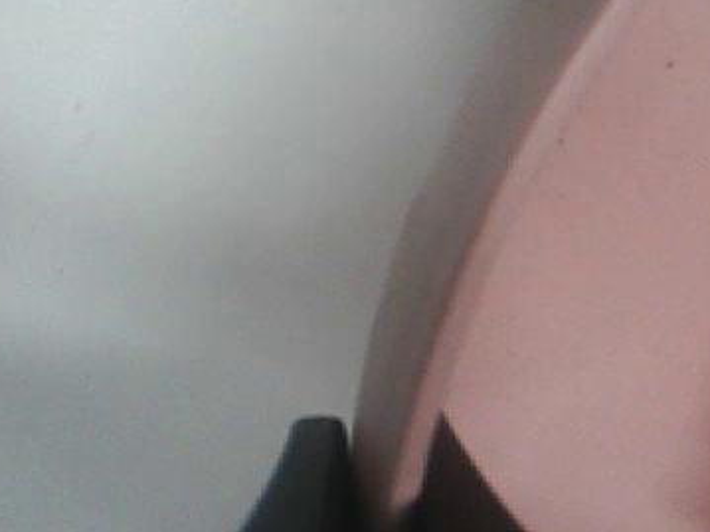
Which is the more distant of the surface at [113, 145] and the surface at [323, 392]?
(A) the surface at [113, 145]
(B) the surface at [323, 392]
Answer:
(B)
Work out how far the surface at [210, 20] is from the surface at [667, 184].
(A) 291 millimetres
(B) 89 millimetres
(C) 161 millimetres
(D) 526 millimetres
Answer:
(B)
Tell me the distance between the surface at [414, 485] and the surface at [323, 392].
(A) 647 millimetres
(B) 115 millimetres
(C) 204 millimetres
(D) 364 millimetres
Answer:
(B)
